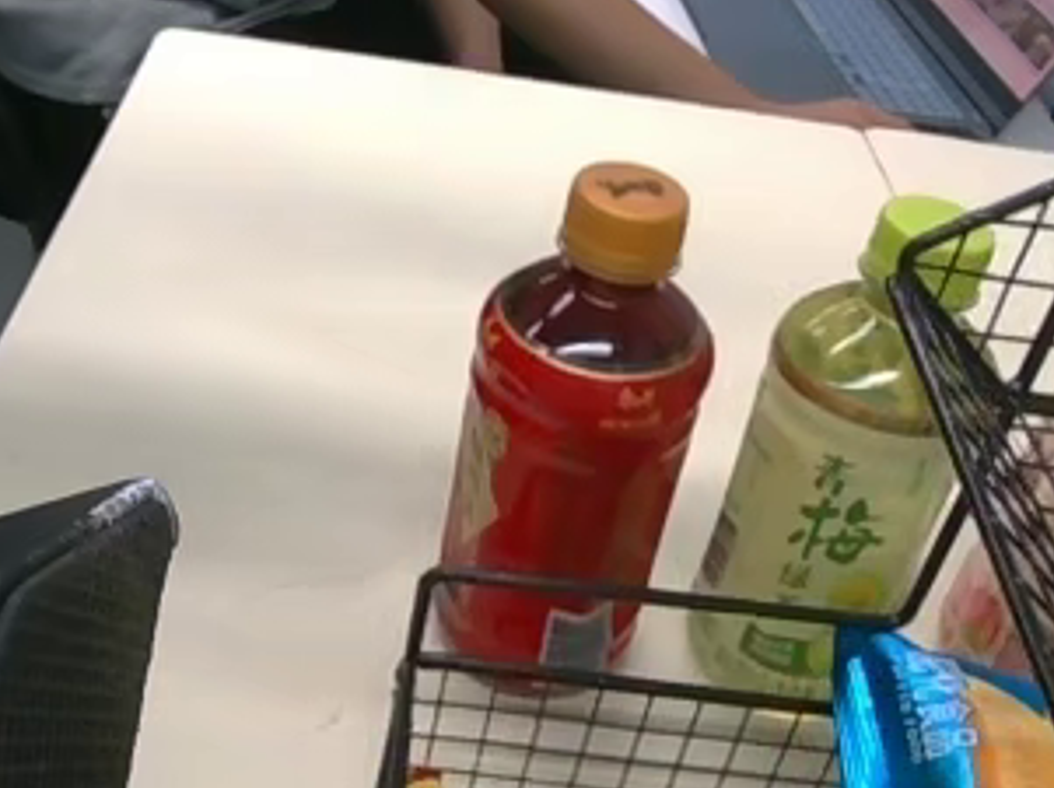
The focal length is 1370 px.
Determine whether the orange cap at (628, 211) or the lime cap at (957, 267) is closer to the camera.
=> the lime cap
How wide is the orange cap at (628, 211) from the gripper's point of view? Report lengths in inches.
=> around 1.1 inches
